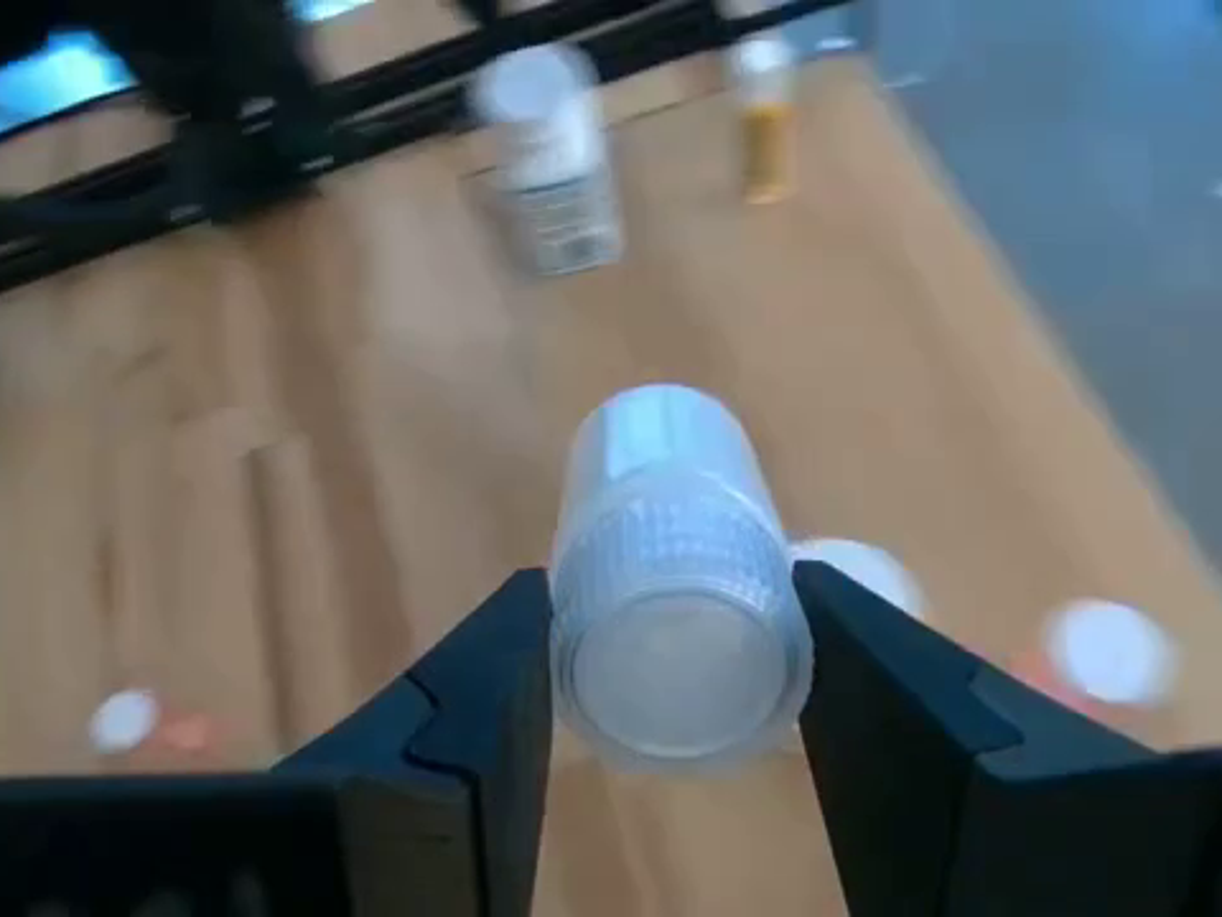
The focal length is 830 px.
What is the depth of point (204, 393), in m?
0.556
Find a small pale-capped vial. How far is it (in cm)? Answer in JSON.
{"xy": [772, 105], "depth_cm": 31.4}
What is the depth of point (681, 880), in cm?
39.0
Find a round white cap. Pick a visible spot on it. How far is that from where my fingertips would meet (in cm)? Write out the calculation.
Where the fingertips would meet: at (677, 602), depth: about 10.9 cm
Round white cap: at (1113, 650), depth: about 20.9 cm
Forward = object depth - fingertip depth = 20.9 - 10.9 = 10.0 cm
Right of the fingertips: about 12.2 cm
Down from the fingertips: about 3.0 cm
Distance = sqrt(forward^2 + right^2 + down^2) = sqrt(10.0^2 + 12.2^2 + 3.0^2) = 16.1 cm
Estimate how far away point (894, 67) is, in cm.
166.4
